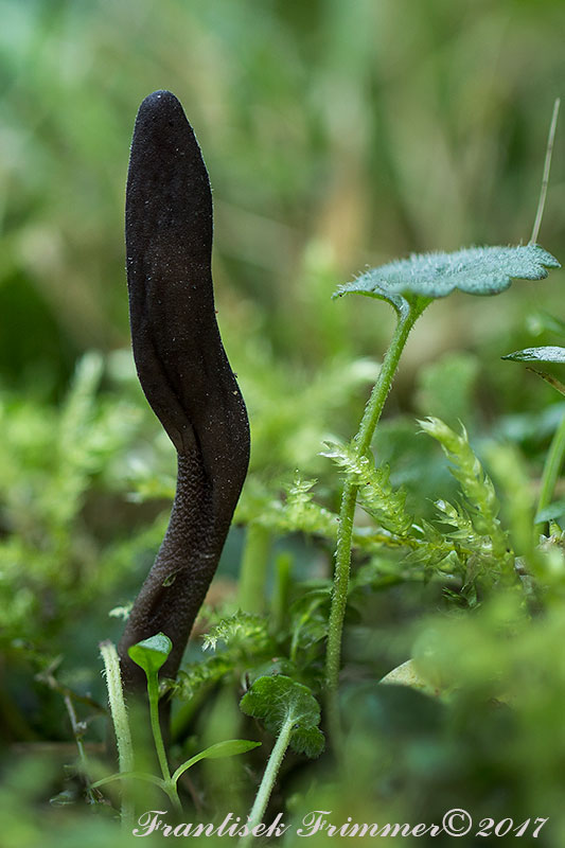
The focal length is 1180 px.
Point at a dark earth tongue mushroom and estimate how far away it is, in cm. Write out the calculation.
Location: (178, 371)
Endpoints: (165, 91), (174, 672)
Apparent span = √((174 − 165)² + (672 − 91)²) = 581 px
Actual span ≈ 5.3 cm
Depth = focal length × actual span / apparent span = 1180 × 5.3 / 581 = 10.8 cm
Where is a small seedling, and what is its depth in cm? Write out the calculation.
Location: (152, 667)
Endpoints: (130, 648), (181, 811)
Apparent span = √((181 − 130)² + (811 − 648)²) = 171 px
Actual span ≈ 1.5 cm
Depth = focal length × actual span / apparent span = 1180 × 1.5 / 171 = 10.4 cm
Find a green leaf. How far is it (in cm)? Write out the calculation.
Location: (453, 272)
Endpoints: (338, 287), (554, 260)
Apparent span = √((554 − 338)² + (287 − 260)²) = 218 px
Actual span ≈ 1.9 cm
Depth = focal length × actual span / apparent span = 1180 × 1.9 / 218 = 10.3 cm
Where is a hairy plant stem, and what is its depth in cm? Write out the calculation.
Location: (351, 502)
Endpoints: (335, 744), (399, 312)
Apparent span = √((399 − 335)² + (744 − 312)²) = 437 px
Actual span ≈ 4.1 cm
Depth = focal length × actual span / apparent span = 1180 × 4.1 / 437 = 11.1 cm
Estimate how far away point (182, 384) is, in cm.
10.9
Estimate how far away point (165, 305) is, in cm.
10.6
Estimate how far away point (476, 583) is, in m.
0.110
